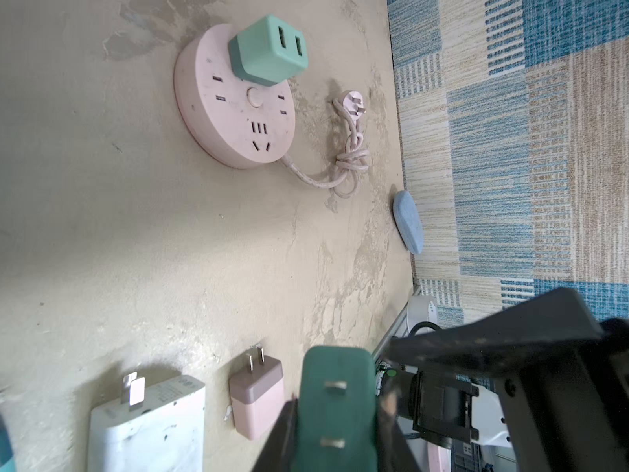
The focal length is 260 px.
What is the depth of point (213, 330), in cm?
21.1
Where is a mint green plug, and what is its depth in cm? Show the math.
Position in the image: (268, 48)
Edge pixels: (235, 74), (300, 32)
Apparent size = sqrt((300 - 235)^2 + (74 - 32)^2) = 77 px
True size ≈ 5.9 cm
Depth = focal length * true size / apparent size = 260 * 5.9 / 77 = 19.9 cm
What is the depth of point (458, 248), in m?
0.618
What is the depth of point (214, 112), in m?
0.184
